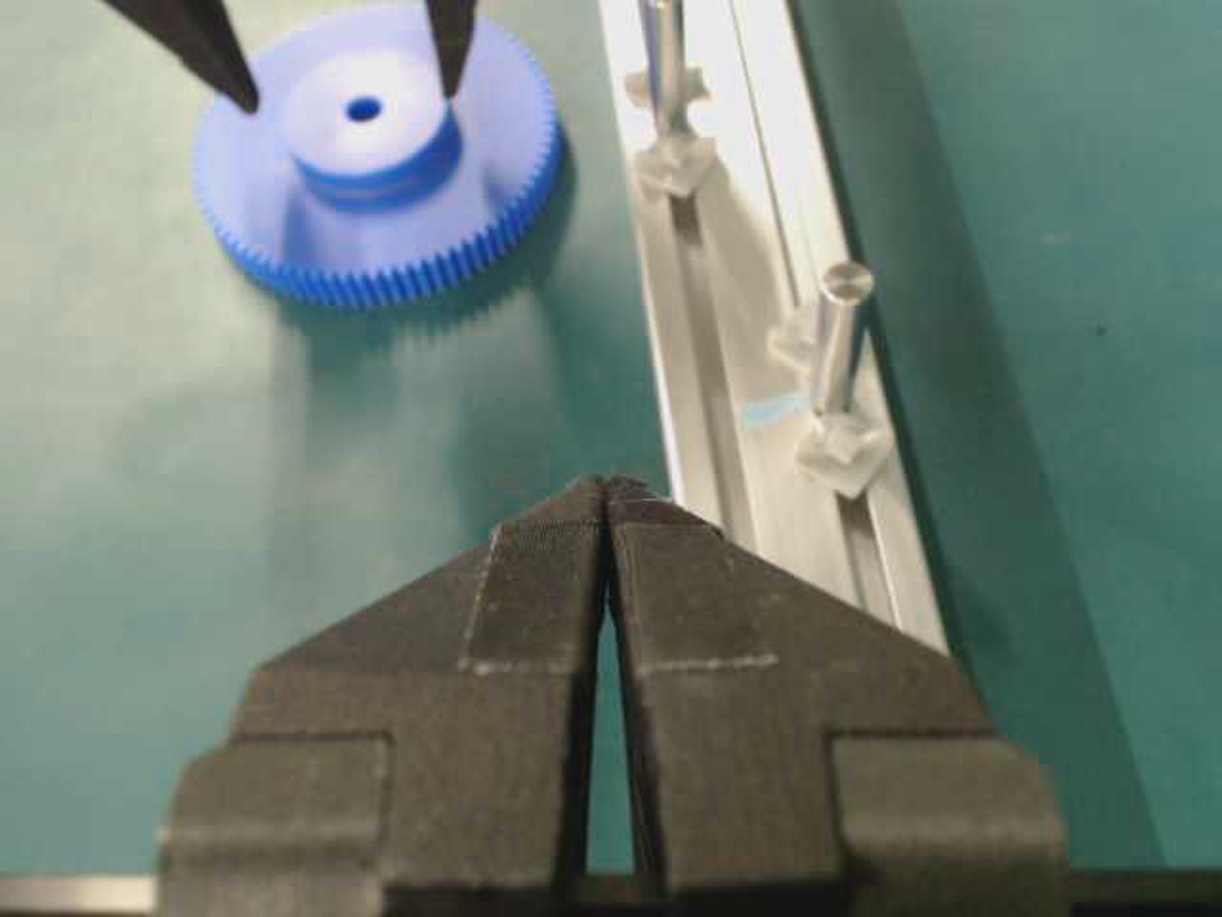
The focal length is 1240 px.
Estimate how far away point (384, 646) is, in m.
0.098
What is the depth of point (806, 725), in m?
0.085
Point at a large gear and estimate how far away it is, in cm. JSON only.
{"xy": [367, 191], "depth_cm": 37.6}
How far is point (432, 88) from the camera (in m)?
0.385
